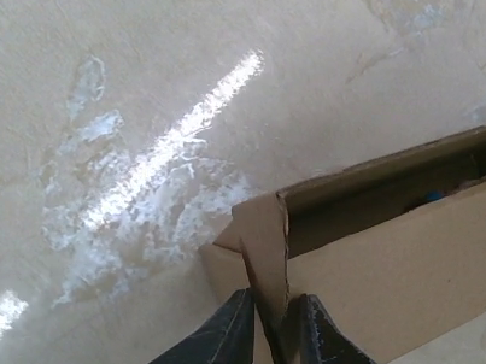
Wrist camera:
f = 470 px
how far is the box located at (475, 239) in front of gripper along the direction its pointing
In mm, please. Approximately 31 mm
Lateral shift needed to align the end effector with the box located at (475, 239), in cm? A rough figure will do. 7 cm right
